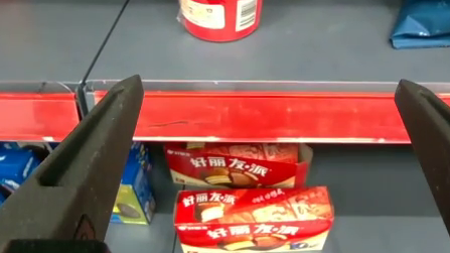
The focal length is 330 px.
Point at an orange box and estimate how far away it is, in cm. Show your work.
Position in the image: (260, 220)
Edge pixels: (174, 223), (333, 218)
Size in pixels = √((333 - 174)² + (223 - 218)²) = 159 px
Physical size ≈ 25.0 cm
Distance = focal length · physical size / size in pixels = 330 · 25.0 / 159 = 51.9 cm
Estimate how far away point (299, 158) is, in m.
0.59
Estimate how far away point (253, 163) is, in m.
0.60
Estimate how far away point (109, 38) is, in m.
0.30
